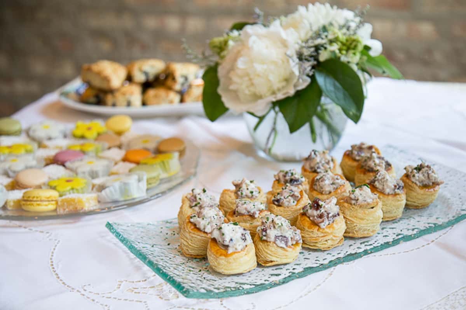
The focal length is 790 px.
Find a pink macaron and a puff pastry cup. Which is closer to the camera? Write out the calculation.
Pink macaron: at (67, 156), depth: about 111.7 cm
Puff pastry cup: at (276, 241), depth: about 84.1 cm
Depths: 84.1 < 111.7
Answer: puff pastry cup
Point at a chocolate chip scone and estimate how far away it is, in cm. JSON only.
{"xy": [103, 75], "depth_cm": 134.6}
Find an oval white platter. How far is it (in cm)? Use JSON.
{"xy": [128, 109], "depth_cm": 132.6}
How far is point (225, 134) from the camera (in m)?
1.26
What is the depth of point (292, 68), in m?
1.00
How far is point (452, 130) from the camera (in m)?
1.22
